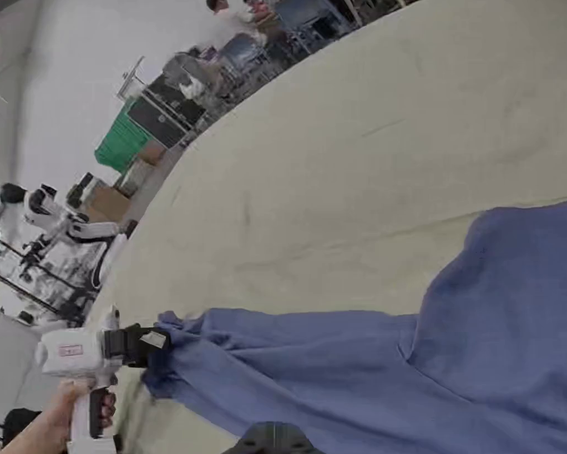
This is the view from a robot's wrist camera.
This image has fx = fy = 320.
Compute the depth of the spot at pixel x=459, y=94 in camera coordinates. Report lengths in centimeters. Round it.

41

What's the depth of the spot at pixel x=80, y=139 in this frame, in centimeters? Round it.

799

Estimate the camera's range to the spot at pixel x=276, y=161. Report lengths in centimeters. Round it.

66

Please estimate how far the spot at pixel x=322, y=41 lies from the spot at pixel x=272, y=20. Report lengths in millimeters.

605

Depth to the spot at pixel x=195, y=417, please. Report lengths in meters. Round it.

0.35

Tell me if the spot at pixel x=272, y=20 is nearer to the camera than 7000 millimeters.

Yes.

